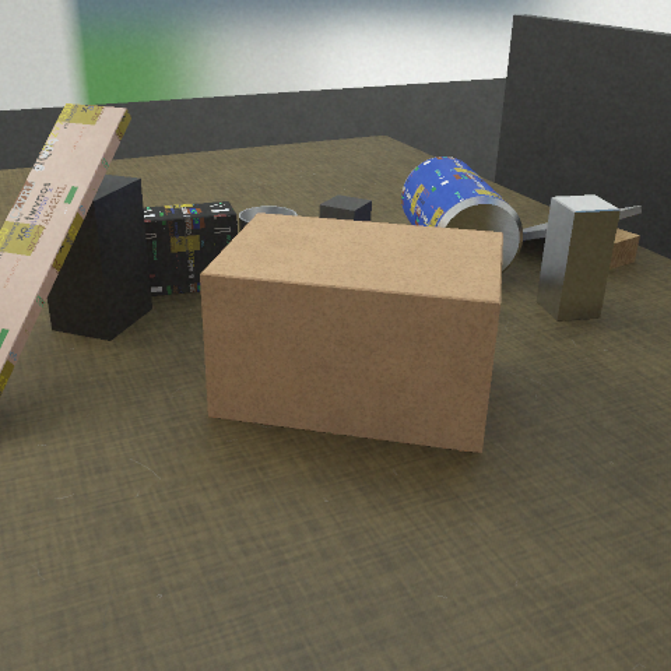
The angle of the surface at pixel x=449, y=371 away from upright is 0 deg.
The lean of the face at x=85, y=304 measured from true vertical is 0 deg.
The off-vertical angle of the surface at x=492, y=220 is 0 deg.
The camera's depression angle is 27 deg.
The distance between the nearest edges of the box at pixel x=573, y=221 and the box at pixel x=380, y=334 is 3.2 inches.
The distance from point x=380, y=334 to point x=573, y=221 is 7.6 inches.
